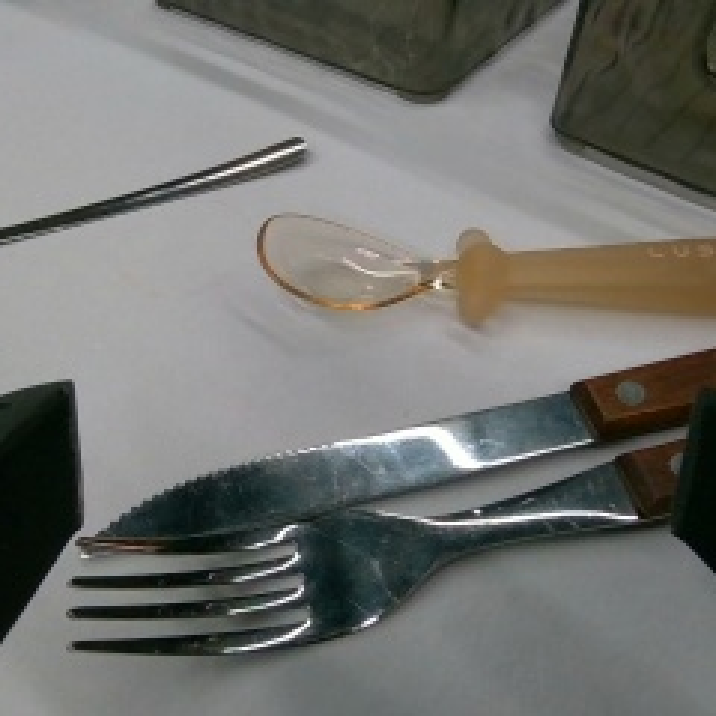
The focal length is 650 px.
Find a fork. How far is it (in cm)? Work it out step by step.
Pixel: (356, 559)
Opposite edges: (358, 512), (373, 621)
Size in pixels = sqrt((373 - 358)^2 + (621 - 512)^2) = 110 px
Physical size: about 2.0 cm
Distance = focal length * physical size / size in pixels = 650 * 2.0 / 110 = 11.8 cm
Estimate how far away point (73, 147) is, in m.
0.22
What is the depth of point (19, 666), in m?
0.12
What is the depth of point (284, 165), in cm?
20.3
